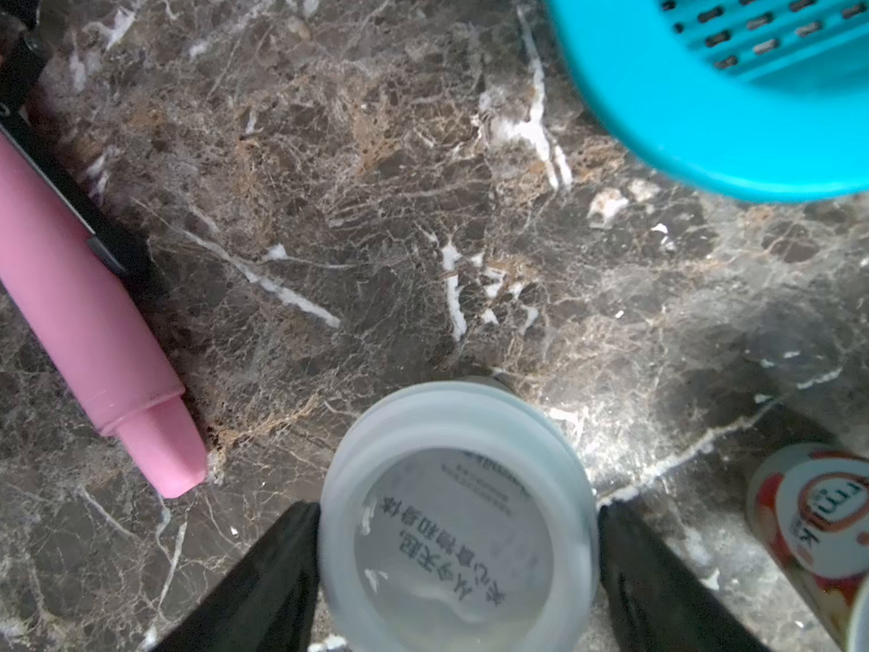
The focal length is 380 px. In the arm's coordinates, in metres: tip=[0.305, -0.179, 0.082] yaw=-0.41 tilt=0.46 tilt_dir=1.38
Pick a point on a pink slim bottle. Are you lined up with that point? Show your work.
Pink slim bottle: pixel (74, 302)
Spot straight below the gripper: (479, 425)
Offset right in the image ≈ -0.163 m
Offset up in the image ≈ 0.050 m
Image right, in the arm's axes = (cos(yaw), sin(yaw)) = (cos(-0.41), sin(-0.41)) = (0.917, -0.399)
Image up, in the arm's axes = (-sin(yaw), cos(yaw)) = (0.399, 0.917)
Move = offset right × image right + offset up × image up = -0.163 × (0.917, -0.399) + 0.050 × (0.399, 0.917) = (-0.130, 0.111) m
Target = tip + move = (0.305, -0.179) + (-0.130, 0.111) = (0.175, -0.068) m
Distance to move = √((-0.130)² + 0.111²) = 0.171 m
Lined up (within 0.02 m)? 0.171 ≥ 0.02, so no
